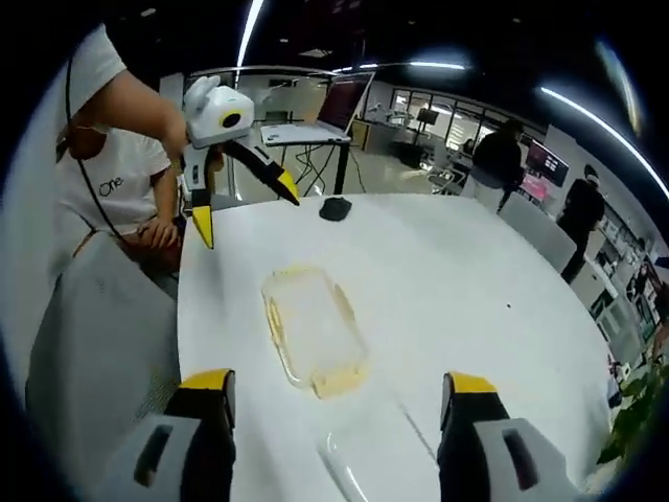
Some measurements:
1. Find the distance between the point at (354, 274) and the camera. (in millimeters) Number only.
377
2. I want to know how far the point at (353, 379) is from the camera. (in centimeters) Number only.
23.9
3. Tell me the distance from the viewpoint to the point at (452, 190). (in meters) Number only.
2.357
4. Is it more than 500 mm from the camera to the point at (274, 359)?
No
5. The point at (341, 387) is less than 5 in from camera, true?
No
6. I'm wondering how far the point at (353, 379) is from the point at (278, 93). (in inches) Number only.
248.8
